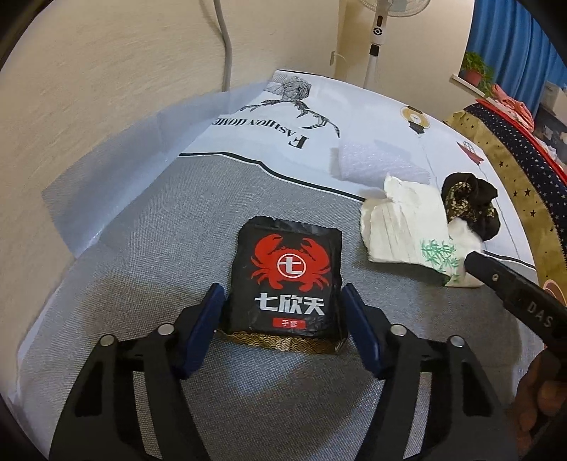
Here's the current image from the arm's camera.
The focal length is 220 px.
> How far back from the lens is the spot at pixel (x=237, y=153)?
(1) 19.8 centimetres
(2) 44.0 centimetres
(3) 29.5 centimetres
(1)
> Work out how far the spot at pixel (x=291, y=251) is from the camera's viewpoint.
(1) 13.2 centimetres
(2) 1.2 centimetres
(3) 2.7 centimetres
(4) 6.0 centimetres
(1)
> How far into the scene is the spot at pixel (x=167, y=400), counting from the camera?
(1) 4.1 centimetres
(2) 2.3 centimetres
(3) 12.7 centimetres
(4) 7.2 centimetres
(1)
